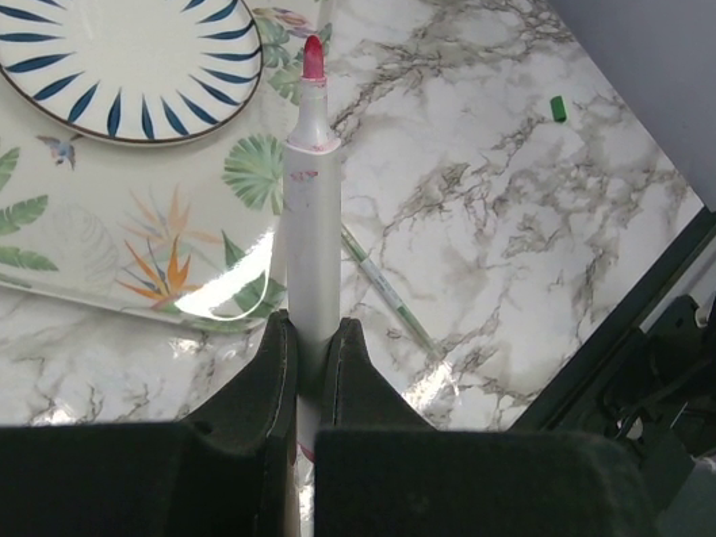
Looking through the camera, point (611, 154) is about 0.636 m away.
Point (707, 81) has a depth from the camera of 0.653 m.
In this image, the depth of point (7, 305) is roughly 0.329 m.
